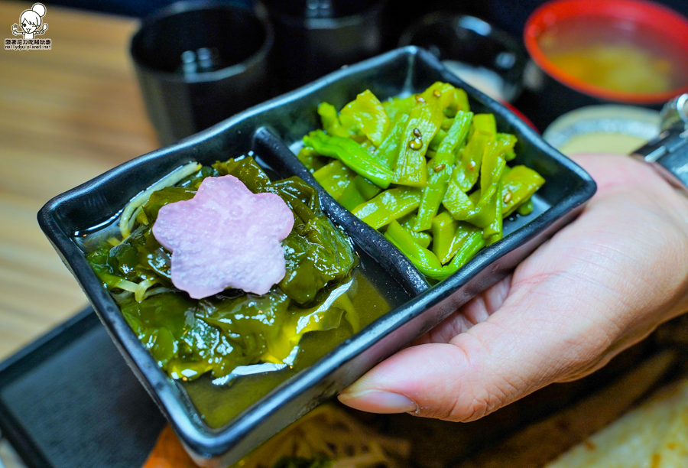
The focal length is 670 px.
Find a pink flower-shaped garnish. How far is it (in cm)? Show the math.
Pixel: (225, 238)
Endpoints: (157, 241), (287, 235)
Size in the image = √((287 - 157)² + (241 - 235)²) = 130 px
Actual size ≈ 3.6 cm
Distance = focal length × actual size / size in the image = 670 × 3.6 / 130 = 18.6 cm
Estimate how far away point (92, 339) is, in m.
0.258
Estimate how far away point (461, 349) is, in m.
0.198
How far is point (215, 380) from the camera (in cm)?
18.2
